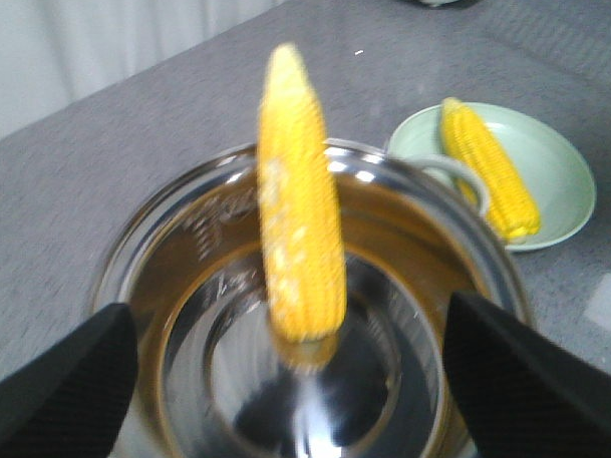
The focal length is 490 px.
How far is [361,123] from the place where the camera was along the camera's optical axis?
1.824ft

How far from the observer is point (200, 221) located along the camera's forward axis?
0.32 meters

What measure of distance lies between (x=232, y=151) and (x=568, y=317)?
295mm

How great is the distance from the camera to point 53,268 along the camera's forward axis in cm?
41.6

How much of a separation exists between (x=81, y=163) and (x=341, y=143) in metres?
0.30

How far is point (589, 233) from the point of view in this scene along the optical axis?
0.46m

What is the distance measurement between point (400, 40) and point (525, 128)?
0.751 feet

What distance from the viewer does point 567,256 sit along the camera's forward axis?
1.448ft

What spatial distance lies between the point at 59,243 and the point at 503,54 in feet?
1.91

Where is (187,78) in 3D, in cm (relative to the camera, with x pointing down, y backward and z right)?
(-18.6, -59.9, -14.6)

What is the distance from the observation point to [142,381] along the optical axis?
28.6cm

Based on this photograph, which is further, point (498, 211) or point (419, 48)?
point (419, 48)

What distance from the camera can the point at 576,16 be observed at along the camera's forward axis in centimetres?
73.2

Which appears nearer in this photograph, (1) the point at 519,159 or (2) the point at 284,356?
(2) the point at 284,356

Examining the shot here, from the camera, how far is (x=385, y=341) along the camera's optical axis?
0.36m

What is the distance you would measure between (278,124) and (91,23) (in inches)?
15.75

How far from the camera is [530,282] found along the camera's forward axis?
423 millimetres

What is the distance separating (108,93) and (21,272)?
258 millimetres

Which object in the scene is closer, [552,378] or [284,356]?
[552,378]

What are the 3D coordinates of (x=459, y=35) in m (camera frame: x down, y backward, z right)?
(-0.268, -0.683, 0.212)

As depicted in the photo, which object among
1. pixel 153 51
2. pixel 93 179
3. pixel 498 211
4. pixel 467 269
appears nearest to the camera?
pixel 467 269

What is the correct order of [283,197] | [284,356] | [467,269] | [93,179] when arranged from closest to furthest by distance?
1. [283,197]
2. [467,269]
3. [284,356]
4. [93,179]

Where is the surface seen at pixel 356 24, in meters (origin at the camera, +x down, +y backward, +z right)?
(-0.291, -0.695, 0.073)
